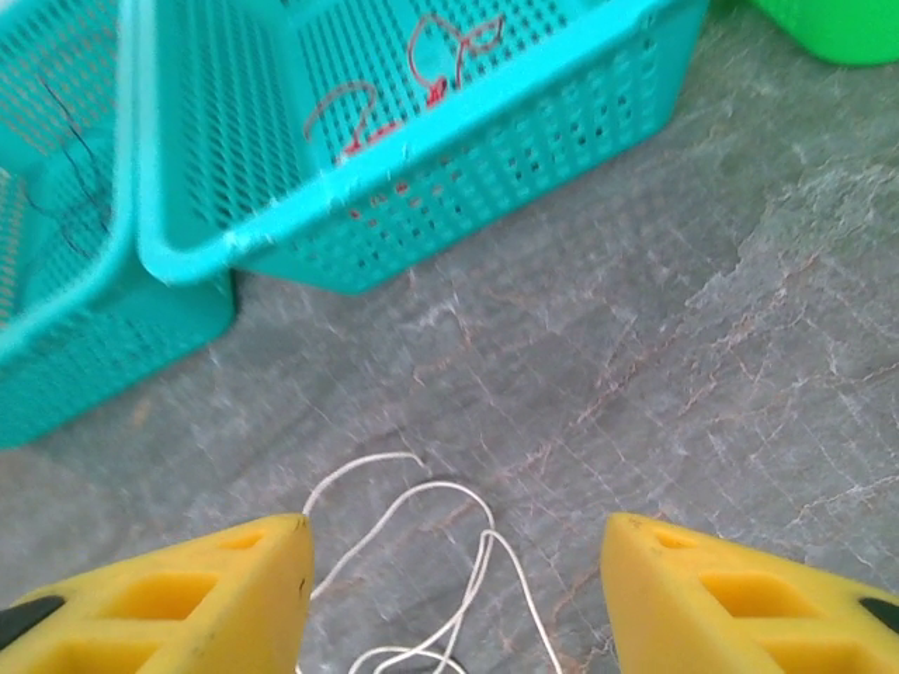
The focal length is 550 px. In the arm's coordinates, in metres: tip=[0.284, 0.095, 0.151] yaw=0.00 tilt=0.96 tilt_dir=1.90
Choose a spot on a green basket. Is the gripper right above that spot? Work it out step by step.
Green basket: pixel (844, 31)
Going straight down, the gripper lands at: (609, 564)
Gap right in the image ≈ 0.123 m
Gap up in the image ≈ 0.198 m
Image right, in the arm's axes = (cos(yaw), sin(yaw)) = (cos(0.00), sin(0.00)) = (1.000, 0.000)
Image up, in the arm's axes = (-sin(yaw), cos(yaw)) = (0.000, 1.000)
Move = gap right × image right + gap up × image up = 0.123 × (1.000, 0.000) + 0.198 × (0.000, 1.000) = (0.123, 0.198) m
Target = tip + move = (0.284, 0.095) + (0.123, 0.198) = (0.407, 0.293) m
Length of the move = √(0.123² + 0.198²) = 0.233 m
Lined up (within 0.02 m)? 0.233 ≥ 0.02, so no
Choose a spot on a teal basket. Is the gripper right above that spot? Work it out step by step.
Teal basket: pixel (347, 242)
Going straight down, the gripper lands at: (609, 564)
Gap right in the image ≈ -0.087 m
Gap up in the image ≈ 0.131 m
Image right, in the arm's axes = (cos(yaw), sin(yaw)) = (cos(0.00), sin(0.00)) = (1.000, 0.000)
Image up, in the arm's axes = (-sin(yaw), cos(yaw)) = (0.000, 1.000)
Move = gap right × image right + gap up × image up = -0.087 × (1.000, 0.000) + 0.131 × (0.000, 1.000) = (-0.087, 0.131) m
Target = tip + move = (0.284, 0.095) + (-0.087, 0.131) = (0.197, 0.226) m
Length of the move = √((-0.087)² + 0.131²) = 0.157 m
Lined up (within 0.02 m)? 0.157 ≥ 0.02, so no
